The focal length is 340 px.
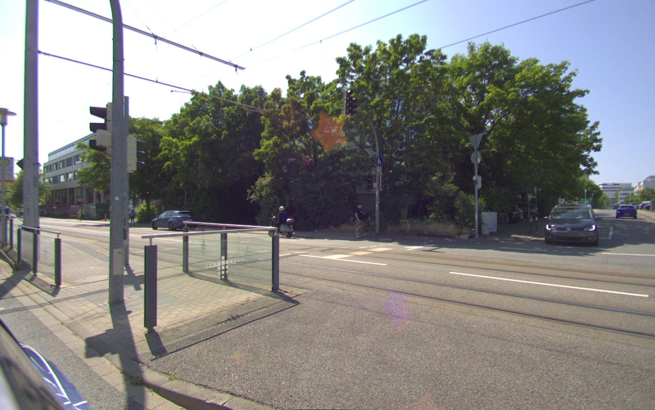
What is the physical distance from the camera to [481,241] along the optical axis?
14.7m

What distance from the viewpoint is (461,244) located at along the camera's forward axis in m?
13.8

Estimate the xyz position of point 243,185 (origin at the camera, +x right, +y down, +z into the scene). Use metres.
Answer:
(-7.30, -1.69, 31.31)

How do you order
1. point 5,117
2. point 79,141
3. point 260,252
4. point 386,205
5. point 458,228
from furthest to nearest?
point 79,141
point 386,205
point 458,228
point 5,117
point 260,252

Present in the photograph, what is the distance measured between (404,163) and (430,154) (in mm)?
1434

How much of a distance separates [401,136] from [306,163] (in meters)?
9.95

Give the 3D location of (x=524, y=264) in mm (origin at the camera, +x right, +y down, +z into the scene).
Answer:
(4535, 1329, 7647)

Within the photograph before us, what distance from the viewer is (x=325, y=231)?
19748 millimetres

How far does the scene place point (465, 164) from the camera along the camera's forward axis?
23143 millimetres

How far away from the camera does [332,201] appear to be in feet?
67.3

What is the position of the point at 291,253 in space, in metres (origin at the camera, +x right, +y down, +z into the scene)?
(-0.86, 1.33, 9.51)

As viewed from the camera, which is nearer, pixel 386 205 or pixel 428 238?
pixel 428 238

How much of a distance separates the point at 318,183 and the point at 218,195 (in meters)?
13.2

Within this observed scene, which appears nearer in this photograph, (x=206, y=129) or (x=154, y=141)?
(x=206, y=129)

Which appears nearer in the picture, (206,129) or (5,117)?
(5,117)

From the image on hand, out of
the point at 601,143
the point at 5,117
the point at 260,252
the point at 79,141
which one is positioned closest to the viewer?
the point at 260,252

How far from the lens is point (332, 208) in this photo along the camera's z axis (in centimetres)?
2063

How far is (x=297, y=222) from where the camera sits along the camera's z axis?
57.3ft

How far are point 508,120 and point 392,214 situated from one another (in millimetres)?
12664

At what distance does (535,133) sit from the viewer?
61.8 ft

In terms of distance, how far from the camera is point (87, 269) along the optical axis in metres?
7.83

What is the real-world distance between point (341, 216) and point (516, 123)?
1233 centimetres

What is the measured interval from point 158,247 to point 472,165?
1969 centimetres
